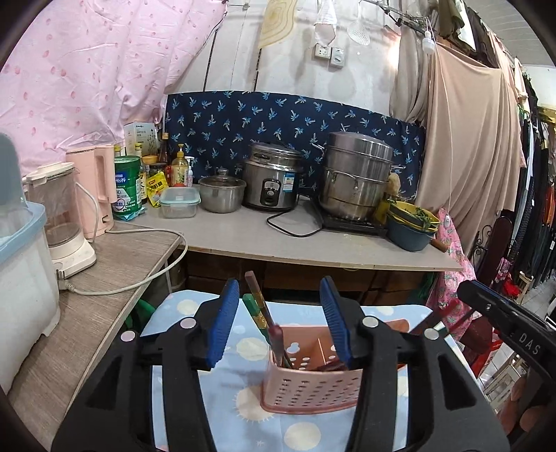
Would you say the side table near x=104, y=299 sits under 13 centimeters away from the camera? No
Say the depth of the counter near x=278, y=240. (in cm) It's 66.3 centimeters away.
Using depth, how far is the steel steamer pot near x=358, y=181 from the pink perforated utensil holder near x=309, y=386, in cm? My estimate is 67.6 centimeters.
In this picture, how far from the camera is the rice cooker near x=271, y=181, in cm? Its depth is about 80.6 centimeters.
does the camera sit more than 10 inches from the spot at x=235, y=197 Yes
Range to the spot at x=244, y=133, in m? The depth is 1.000 meters.
